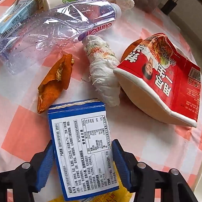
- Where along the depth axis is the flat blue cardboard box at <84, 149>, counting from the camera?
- roughly 11 centimeters
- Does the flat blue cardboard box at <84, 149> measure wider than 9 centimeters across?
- no
